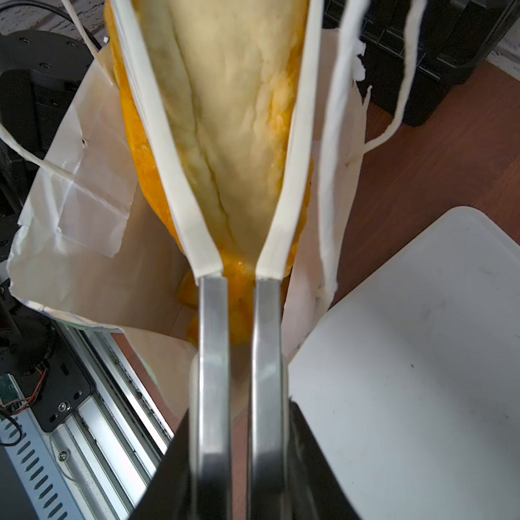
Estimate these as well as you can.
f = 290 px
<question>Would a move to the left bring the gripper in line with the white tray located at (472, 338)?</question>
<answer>no</answer>
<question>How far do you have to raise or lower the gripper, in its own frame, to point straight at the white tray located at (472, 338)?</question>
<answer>down: 15.1 cm</answer>
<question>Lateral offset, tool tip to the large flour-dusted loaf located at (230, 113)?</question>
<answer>left: 0.5 cm</answer>
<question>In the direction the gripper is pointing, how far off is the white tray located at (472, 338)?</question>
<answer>21.0 cm</answer>
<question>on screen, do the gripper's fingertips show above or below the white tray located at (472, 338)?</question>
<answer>below</answer>
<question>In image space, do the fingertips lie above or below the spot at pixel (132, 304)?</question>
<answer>below</answer>
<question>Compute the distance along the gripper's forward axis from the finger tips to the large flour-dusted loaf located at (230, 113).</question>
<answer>2.8 cm</answer>
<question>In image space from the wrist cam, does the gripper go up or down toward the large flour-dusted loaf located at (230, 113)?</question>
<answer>up</answer>
